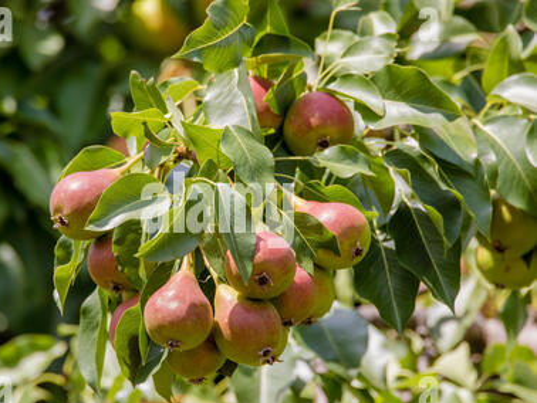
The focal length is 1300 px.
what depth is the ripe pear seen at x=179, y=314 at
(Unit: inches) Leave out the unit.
41.3
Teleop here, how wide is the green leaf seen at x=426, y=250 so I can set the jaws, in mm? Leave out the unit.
58
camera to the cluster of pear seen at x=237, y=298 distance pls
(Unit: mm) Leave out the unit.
1081
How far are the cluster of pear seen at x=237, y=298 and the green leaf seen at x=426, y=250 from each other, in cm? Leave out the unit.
23.7
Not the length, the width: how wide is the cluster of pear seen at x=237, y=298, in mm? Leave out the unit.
224
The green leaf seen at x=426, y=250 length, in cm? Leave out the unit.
10.9
